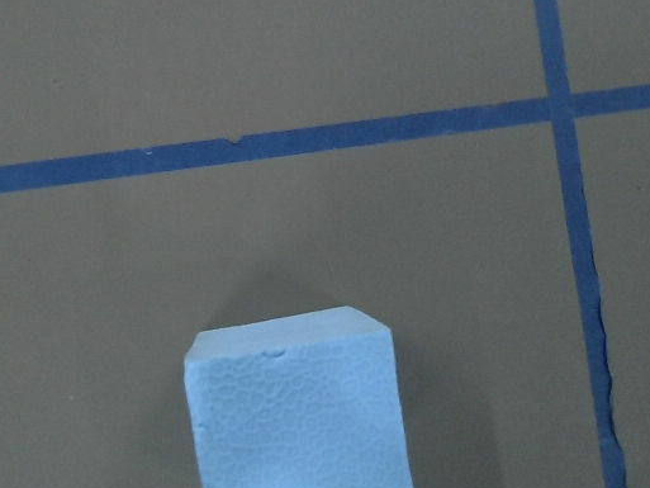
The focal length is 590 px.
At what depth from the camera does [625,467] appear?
9.53 inches

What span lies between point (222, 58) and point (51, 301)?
10.7cm

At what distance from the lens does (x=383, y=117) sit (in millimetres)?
221

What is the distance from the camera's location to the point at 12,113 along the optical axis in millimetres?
201

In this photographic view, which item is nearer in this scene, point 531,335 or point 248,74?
point 248,74

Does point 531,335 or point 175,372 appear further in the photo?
point 531,335

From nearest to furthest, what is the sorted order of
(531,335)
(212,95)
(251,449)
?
(251,449) < (212,95) < (531,335)

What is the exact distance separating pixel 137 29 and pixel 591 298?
200mm

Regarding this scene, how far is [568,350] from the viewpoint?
0.236m

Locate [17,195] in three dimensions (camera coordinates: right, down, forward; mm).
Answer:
(-109, -17, 202)

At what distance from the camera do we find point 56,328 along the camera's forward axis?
0.206 meters

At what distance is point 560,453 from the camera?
23.7 centimetres

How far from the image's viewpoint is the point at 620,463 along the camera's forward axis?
0.793 ft

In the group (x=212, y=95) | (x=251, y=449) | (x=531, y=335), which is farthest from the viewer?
(x=531, y=335)

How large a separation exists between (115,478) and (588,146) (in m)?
0.219

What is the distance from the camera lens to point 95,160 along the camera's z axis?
0.676 feet

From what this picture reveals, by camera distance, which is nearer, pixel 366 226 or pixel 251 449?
pixel 251 449

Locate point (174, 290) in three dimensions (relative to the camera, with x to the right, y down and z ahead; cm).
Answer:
(-5.5, 1.7, 21.2)

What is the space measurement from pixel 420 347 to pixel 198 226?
9.5 cm

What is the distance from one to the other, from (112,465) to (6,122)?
0.128 metres

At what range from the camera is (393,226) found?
22.3 cm

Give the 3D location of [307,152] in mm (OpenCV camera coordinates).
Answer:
(-7, -34, 218)

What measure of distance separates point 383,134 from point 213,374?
11.3 cm
